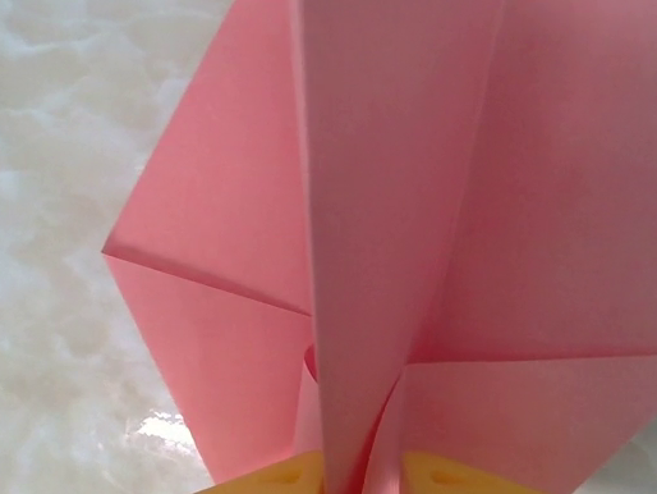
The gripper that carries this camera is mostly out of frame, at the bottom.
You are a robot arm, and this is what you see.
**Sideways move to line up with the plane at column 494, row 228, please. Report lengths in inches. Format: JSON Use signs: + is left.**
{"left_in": -1.0}

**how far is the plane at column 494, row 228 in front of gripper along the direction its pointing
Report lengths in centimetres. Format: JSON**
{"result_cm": 2.3}

